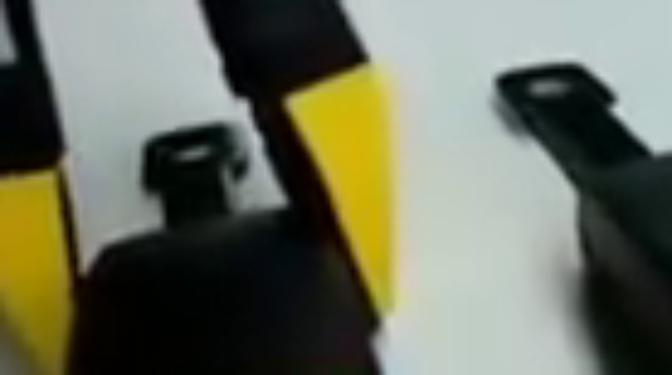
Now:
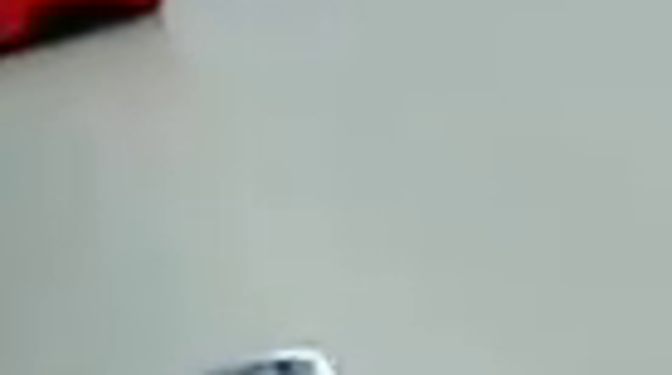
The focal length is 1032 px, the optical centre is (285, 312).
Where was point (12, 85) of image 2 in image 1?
out of view
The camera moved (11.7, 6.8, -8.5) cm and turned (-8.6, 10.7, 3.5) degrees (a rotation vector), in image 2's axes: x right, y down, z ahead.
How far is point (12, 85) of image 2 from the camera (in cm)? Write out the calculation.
In image 1: out of view, so can't triangulate
Estimated depth ≈ 24.9 cm
